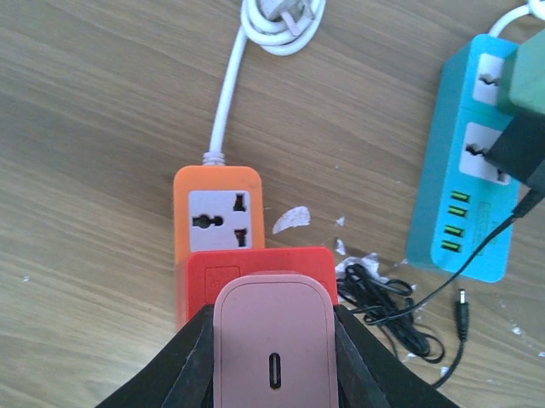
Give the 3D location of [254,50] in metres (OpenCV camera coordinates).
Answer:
(-0.012, -0.110, 0.232)

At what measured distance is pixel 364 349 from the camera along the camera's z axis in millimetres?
68

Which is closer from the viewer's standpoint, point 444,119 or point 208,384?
point 208,384

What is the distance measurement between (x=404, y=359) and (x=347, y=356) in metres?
0.172

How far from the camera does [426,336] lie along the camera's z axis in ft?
0.700

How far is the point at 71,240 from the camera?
206mm

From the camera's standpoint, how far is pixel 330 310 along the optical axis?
84mm

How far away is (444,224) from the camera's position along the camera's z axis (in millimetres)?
199

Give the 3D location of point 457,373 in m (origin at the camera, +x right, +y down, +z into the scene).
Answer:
(0.123, 0.110, 0.219)

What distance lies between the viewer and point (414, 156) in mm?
235

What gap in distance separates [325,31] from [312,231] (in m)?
0.145

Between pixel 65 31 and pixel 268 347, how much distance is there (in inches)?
9.74

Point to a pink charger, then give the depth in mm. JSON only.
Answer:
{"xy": [272, 315], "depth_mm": 84}

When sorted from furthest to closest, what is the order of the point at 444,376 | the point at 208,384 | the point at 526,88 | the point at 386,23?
the point at 386,23 → the point at 444,376 → the point at 526,88 → the point at 208,384

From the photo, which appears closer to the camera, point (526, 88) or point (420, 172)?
point (526, 88)

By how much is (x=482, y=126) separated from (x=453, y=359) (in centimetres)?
15.3

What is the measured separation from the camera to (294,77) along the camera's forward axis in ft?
0.764

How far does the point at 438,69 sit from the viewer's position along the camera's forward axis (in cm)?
24.5
